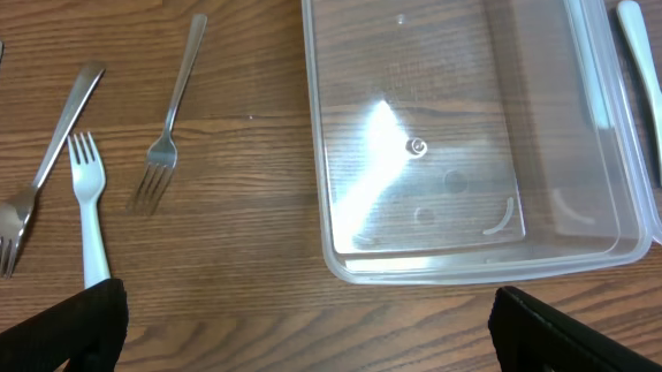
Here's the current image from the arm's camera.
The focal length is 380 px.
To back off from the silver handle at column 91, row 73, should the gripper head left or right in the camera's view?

right

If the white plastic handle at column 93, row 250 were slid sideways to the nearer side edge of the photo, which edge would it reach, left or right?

left

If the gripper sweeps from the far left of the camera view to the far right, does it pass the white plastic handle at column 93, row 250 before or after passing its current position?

before

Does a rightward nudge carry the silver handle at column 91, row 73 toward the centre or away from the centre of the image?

toward the centre

